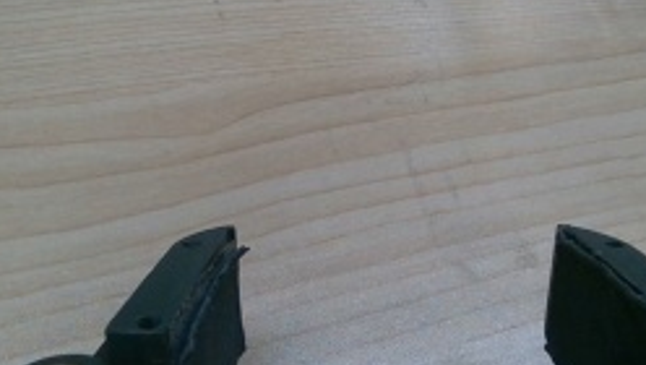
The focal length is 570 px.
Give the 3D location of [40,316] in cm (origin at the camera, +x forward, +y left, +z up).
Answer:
(12.4, 6.2, -3.0)

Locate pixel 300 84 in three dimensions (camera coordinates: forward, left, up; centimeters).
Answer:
(16.7, 0.6, 2.8)

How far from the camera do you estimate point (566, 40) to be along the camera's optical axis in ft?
0.60

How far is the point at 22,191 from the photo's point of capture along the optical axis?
14.2 centimetres

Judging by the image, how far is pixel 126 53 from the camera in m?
0.17

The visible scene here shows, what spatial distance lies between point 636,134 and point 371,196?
0.08 meters

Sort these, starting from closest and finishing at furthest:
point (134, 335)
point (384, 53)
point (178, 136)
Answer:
point (134, 335) → point (178, 136) → point (384, 53)

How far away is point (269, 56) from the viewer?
0.17m

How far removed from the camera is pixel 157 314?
70 mm

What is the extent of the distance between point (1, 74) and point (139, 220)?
6.5 centimetres

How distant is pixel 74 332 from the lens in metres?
0.12

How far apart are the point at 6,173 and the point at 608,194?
0.16m

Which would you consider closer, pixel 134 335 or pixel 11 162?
pixel 134 335

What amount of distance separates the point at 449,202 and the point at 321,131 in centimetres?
4.0

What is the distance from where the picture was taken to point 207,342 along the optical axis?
0.258ft

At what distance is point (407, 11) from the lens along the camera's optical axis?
187 mm

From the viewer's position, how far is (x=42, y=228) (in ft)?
0.45

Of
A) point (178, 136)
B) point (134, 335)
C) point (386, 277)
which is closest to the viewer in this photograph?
point (134, 335)

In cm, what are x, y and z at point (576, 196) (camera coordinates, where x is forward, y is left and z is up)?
(15.0, -6.8, -0.4)

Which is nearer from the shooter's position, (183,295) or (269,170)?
(183,295)

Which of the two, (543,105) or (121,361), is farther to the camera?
(543,105)

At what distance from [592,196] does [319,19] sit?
0.319 feet

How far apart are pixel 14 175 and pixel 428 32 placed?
0.13 metres
